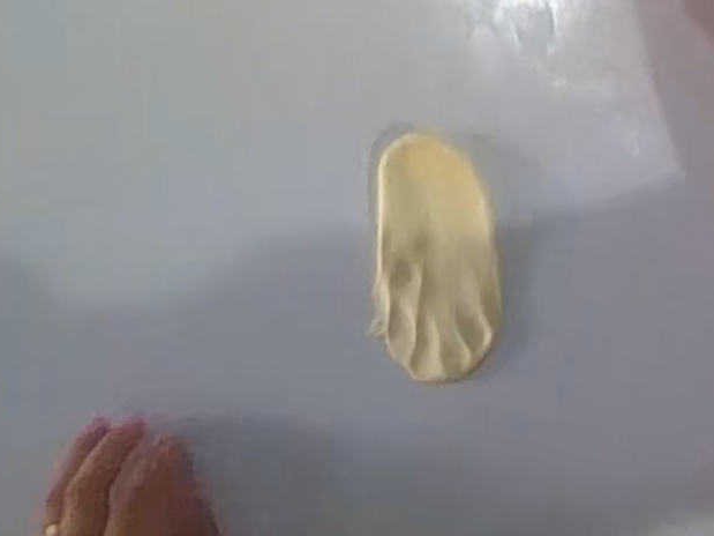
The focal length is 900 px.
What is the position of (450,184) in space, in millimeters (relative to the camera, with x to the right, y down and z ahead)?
(50, -45, 484)

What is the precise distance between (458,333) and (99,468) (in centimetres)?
20.0

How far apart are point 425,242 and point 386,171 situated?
44 millimetres

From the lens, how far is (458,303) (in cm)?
48.3

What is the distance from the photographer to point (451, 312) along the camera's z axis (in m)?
0.484

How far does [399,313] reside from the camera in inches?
19.32

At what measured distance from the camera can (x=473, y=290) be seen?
483 millimetres

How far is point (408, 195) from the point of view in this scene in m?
0.490

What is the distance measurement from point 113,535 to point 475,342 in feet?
0.683

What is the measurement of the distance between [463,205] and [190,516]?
8.60 inches

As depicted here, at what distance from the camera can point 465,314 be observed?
482 mm

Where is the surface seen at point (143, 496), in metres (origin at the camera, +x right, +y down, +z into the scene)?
(-0.109, 0.116, 0.463)

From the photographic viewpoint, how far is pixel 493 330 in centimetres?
48.0

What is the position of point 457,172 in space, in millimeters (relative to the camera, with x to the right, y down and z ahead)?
(54, -51, 482)

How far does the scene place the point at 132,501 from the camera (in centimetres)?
46.0

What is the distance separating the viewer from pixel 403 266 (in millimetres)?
491

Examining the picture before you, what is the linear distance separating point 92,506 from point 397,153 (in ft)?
0.792
